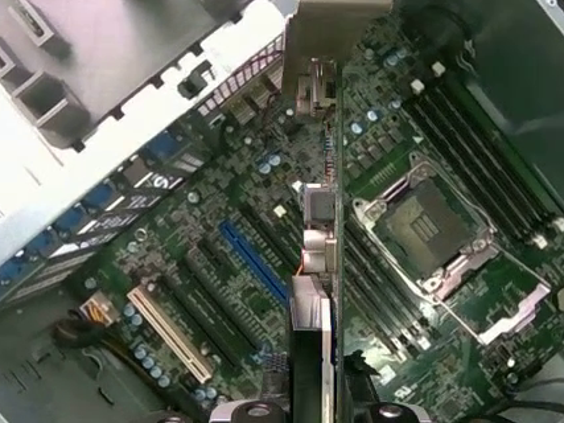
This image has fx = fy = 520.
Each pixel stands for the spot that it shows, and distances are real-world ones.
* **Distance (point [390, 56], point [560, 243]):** 20 cm
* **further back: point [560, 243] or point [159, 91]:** point [560, 243]
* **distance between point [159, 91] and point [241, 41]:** 4 cm
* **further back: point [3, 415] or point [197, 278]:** point [197, 278]
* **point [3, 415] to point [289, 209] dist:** 22 cm
